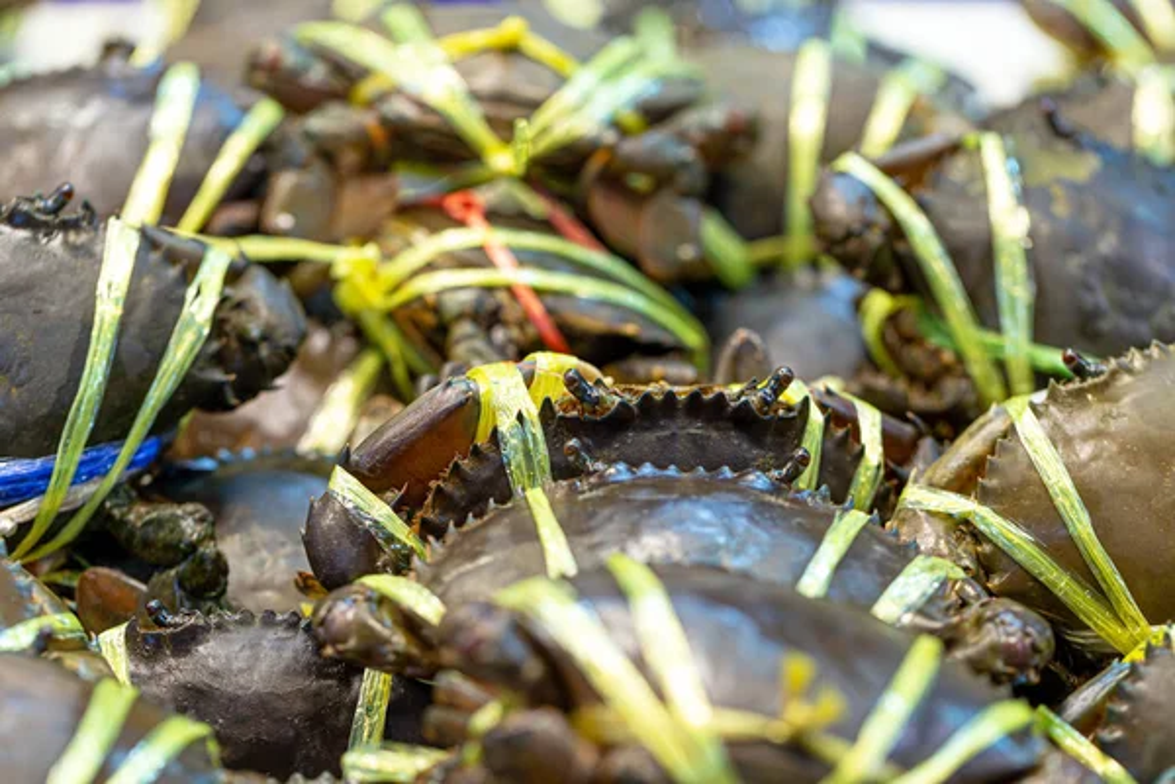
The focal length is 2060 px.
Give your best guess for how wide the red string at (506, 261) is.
0.2 inches
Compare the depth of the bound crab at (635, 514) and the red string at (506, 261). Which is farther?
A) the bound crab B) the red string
B
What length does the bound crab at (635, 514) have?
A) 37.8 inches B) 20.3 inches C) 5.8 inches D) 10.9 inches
C
